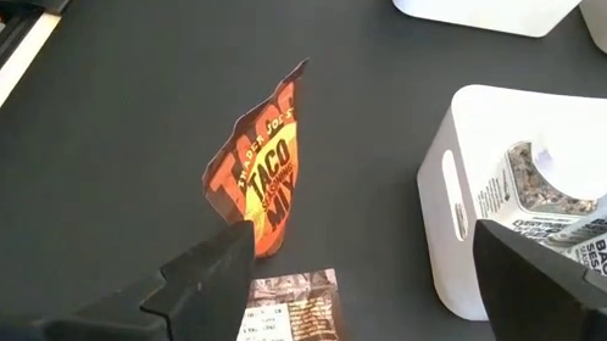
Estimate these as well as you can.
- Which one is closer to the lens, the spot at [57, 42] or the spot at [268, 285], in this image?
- the spot at [268, 285]
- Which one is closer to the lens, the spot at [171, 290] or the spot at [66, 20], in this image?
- the spot at [171, 290]
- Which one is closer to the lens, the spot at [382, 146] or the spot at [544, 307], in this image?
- the spot at [544, 307]
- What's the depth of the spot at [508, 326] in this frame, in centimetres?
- 8.1 cm
